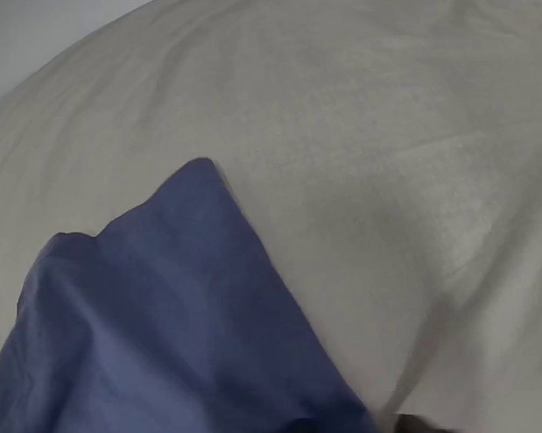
Q: Can you tell how far the spot at (444, 384) is from the camera?
A: 84 mm from the camera.
Q: Depth of the spot at (188, 176) from the viewer?
A: The spot at (188, 176) sits about 166 mm away.
Q: Which of the spot at (301, 121) or the spot at (328, 346) is the shorter distance from the camera?
A: The spot at (328, 346) is in front.
Q: What distance is the spot at (120, 243) from the camera at?
A: That's 150 mm.
Q: I'd like to know the distance between the spot at (188, 176) and the spot at (120, 243).
A: Approximately 49 mm.
